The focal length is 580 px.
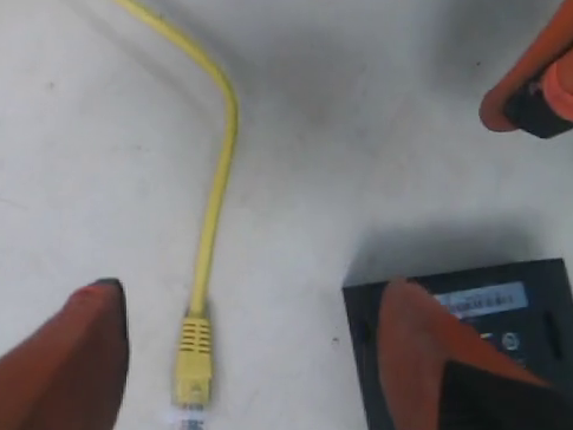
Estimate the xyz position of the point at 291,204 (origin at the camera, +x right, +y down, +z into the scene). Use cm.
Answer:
(0.2, -0.4, 23.0)

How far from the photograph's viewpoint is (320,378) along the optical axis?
0.221 m

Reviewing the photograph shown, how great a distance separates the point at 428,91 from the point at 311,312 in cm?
11.1

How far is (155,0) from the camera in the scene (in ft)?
0.741

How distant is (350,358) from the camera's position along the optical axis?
0.227m

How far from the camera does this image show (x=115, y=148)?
0.211 meters

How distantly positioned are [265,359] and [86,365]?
128 millimetres

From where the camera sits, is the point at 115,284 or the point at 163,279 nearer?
the point at 115,284

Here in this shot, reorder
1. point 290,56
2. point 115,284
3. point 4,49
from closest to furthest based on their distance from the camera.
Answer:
point 115,284 < point 4,49 < point 290,56

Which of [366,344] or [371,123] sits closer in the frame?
[366,344]

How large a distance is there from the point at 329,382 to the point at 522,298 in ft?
0.254

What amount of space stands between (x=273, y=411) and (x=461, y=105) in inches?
6.02

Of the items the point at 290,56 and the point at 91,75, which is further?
the point at 290,56

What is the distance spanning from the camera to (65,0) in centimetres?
21.4

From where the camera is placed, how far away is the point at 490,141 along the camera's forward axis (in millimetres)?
265

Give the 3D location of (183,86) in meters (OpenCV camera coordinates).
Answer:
(-0.040, -0.050, 0.224)

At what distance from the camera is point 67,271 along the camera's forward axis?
19.9cm

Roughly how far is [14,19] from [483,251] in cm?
20.8

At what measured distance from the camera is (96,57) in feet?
0.704

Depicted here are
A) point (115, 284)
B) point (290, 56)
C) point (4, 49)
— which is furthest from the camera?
point (290, 56)

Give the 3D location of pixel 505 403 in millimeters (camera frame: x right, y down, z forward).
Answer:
(28, 24, 79)

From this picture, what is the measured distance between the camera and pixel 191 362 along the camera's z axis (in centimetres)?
20.1

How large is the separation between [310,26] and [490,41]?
9.0 centimetres
